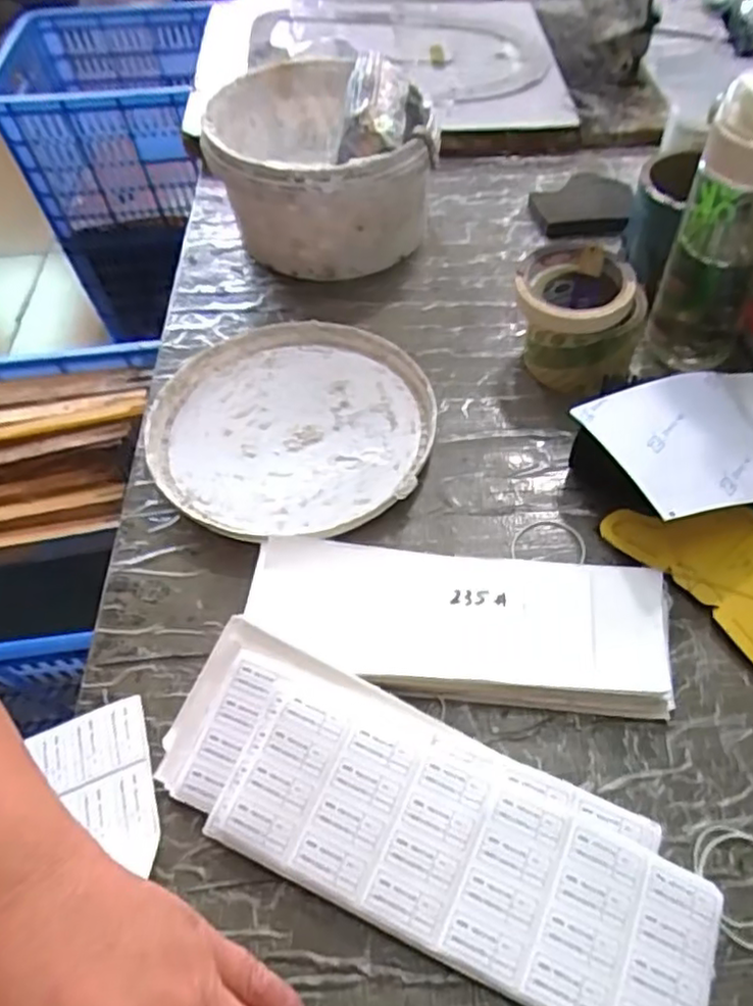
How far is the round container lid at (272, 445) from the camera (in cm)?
53.8
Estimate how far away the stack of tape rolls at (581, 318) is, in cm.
57.3
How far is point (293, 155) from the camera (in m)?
0.595
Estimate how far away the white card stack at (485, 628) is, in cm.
43.1
